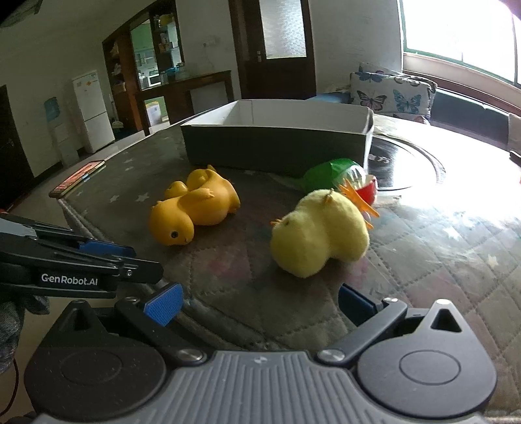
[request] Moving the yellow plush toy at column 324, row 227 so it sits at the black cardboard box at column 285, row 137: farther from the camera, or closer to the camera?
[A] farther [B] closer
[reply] A
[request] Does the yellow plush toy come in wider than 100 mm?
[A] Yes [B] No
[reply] B
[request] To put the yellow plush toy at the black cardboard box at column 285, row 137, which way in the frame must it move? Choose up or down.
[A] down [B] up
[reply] B
